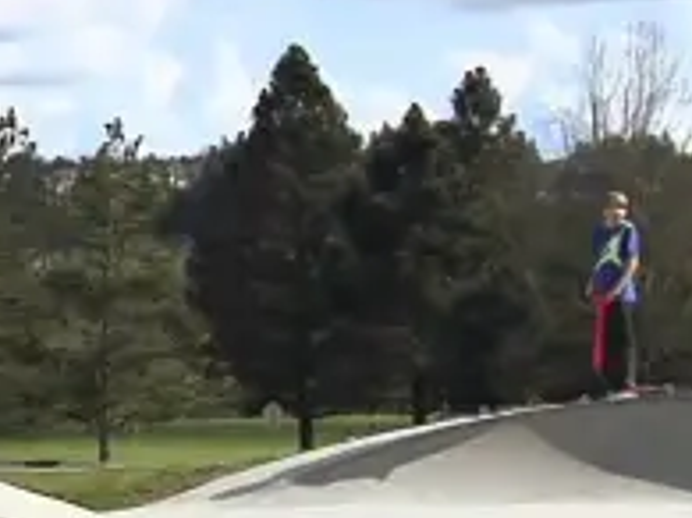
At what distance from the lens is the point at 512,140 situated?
5967cm

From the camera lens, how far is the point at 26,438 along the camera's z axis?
63680 mm

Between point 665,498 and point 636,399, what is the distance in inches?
60.6

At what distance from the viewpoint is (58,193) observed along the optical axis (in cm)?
5853

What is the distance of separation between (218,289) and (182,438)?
4122mm

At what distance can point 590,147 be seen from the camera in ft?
184

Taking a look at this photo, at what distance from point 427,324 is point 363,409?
3.88 meters

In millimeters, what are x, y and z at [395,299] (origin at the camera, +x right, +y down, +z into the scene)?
(1179, 987, 58844)

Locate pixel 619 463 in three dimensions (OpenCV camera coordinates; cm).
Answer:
(218, 164, 1980)

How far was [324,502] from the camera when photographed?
18.2 m

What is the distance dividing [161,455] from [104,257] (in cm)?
489

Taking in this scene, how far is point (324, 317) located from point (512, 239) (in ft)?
18.9

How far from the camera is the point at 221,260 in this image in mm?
64395

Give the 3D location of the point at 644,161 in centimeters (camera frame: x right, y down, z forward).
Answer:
(646, -213, 5410)

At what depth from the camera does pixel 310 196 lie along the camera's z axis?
6182cm

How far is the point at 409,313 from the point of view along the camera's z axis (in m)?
58.3

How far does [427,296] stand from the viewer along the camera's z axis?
57832 mm

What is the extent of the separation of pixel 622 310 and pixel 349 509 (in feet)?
12.5
